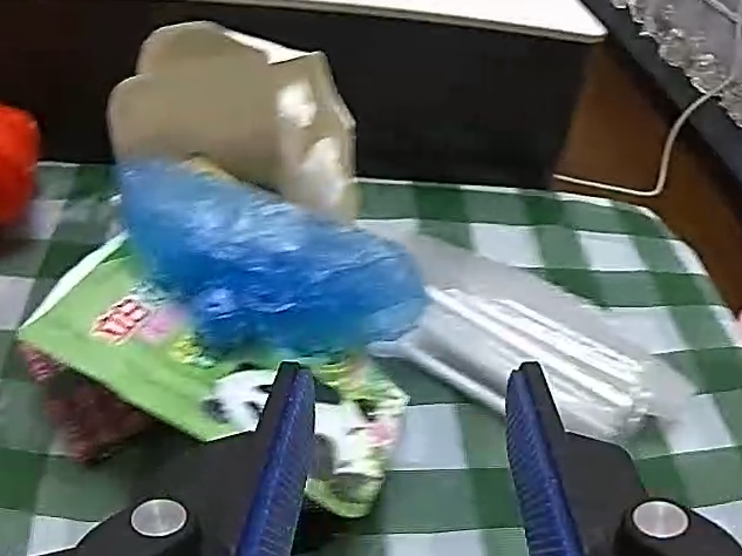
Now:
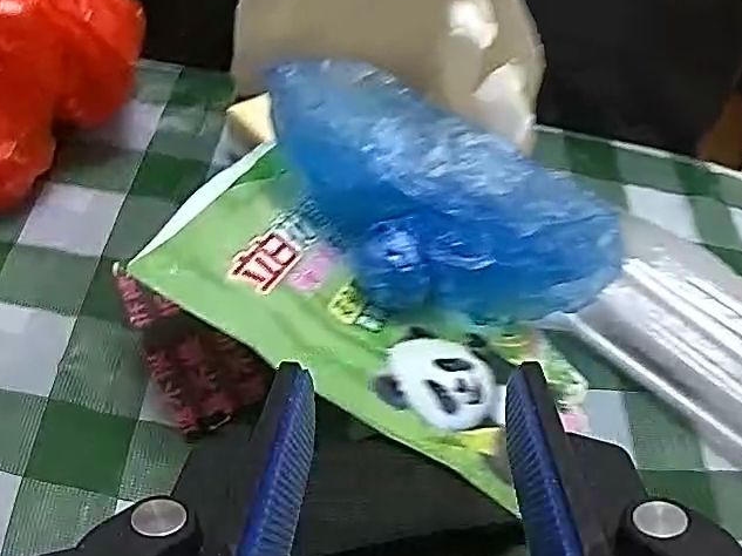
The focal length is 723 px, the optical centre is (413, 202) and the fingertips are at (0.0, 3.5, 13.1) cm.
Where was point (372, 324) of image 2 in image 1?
[207, 362]
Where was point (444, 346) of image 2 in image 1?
[267, 375]
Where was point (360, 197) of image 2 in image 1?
[189, 264]
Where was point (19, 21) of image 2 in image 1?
out of view
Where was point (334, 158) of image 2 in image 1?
[165, 236]
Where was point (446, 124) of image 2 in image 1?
[249, 200]
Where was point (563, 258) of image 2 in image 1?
[359, 296]
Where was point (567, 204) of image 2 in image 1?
[358, 252]
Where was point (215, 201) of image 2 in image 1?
[85, 277]
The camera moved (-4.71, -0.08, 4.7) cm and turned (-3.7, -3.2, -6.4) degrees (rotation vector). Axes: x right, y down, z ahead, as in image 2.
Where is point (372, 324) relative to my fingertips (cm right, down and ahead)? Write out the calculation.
In image 1: (207, 362)
Lens distortion: too large to triangulate
Depth by eye ~ 17.7 cm
Right of the camera = (x - centre x) * depth / focal length = (372 - 413) * 17.7 / 723 = -1.0 cm
Down from the camera = (y - centre y) * depth / focal length = (324 - 202) * 17.7 / 723 = 3.0 cm
Offset = (right, down, depth) - fingertips = (-1.0, 3.0, 17.7) - (0.0, 3.5, 13.1) = (-1.0, -0.5, 4.6) cm
Between the fingers? no
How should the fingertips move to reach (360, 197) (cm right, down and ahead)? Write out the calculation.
In image 1: (189, 264)
Lens distortion: too large to triangulate
Depth by eye ~ 18.3 cm
Right of the camera = (x - centre x) * depth / focal length = (360 - 413) * 18.3 / 723 = -1.3 cm
Down from the camera = (y - centre y) * depth / focal length = (197 - 202) * 18.3 / 723 = -0.1 cm
Offset = (right, down, depth) - fingertips = (-1.3, -0.1, 18.3) - (0.0, 3.5, 13.1) = (-1.3, -3.6, 5.2) cm
Between the fingers? no
